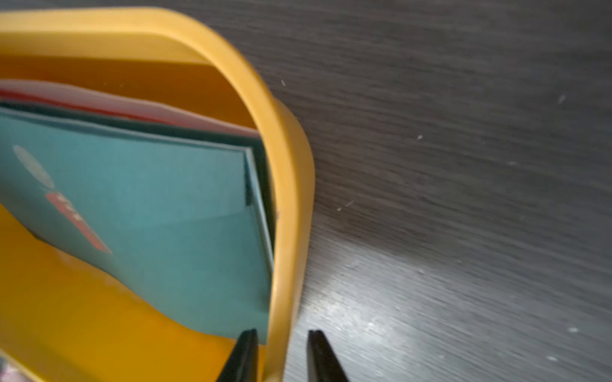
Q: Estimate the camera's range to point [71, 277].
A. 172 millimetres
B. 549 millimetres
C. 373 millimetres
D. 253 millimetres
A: A
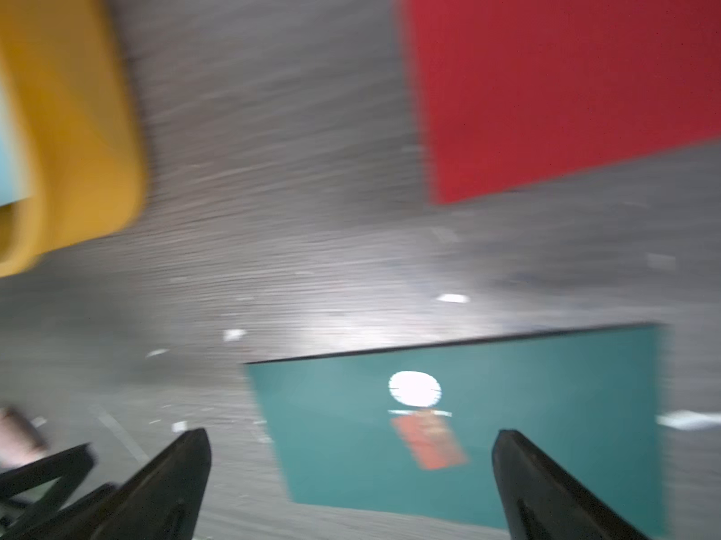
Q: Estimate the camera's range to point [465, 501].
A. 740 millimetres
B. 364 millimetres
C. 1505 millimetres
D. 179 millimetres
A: D
